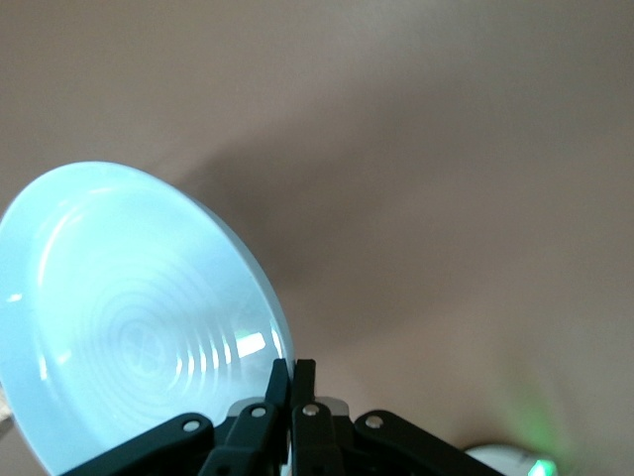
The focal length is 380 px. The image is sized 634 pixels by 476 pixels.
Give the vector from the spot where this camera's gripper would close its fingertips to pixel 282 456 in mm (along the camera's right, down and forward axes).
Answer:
(-1, 12, -38)

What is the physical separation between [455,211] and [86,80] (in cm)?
43.4

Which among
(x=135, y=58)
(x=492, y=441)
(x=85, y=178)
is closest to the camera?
(x=85, y=178)

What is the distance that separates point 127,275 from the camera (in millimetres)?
193

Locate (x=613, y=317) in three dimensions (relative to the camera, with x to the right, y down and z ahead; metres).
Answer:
(0.366, 0.097, 0.472)

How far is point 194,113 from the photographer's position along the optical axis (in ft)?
1.378

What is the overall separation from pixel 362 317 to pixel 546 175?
27.6 cm

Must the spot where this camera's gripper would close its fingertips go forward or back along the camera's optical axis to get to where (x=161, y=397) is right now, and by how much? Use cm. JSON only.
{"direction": "forward", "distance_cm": 3.7}

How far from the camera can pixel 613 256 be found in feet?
1.437

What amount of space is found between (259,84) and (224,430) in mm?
361

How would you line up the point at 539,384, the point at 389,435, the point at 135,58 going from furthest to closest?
1. the point at 539,384
2. the point at 135,58
3. the point at 389,435

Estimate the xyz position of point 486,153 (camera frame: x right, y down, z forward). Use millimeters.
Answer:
(177, -91, 404)

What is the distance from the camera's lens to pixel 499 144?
0.399 m

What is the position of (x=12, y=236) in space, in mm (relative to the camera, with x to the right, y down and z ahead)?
(-152, -2, 188)

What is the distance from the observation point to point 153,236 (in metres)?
0.184

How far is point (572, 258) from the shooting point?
44.5cm

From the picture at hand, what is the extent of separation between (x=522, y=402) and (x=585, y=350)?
0.382 feet

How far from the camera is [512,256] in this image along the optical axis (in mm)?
452

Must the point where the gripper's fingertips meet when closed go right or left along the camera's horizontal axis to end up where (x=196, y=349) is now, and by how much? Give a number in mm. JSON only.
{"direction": "left", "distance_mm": 51}

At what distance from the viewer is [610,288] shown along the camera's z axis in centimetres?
45.6

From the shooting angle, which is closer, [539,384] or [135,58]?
[135,58]

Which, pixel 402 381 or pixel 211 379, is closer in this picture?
pixel 211 379

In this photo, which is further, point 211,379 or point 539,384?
point 539,384

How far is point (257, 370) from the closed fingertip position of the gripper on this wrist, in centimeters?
2.8

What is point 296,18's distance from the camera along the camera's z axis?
0.369 metres

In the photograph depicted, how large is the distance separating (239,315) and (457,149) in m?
0.318

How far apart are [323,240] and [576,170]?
0.285m
